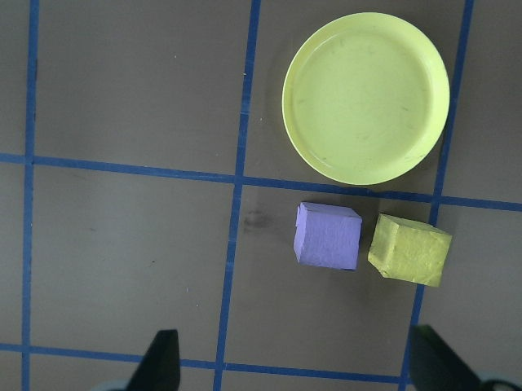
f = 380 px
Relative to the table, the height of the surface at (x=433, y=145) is 2.0 centimeters.
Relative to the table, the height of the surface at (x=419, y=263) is 5.8 centimeters.
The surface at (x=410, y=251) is 5.8 centimeters above the table.
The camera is 43.9 centimeters above the table.
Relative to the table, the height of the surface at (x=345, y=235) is 5.8 centimeters.
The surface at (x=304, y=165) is 0.0 centimeters above the table.
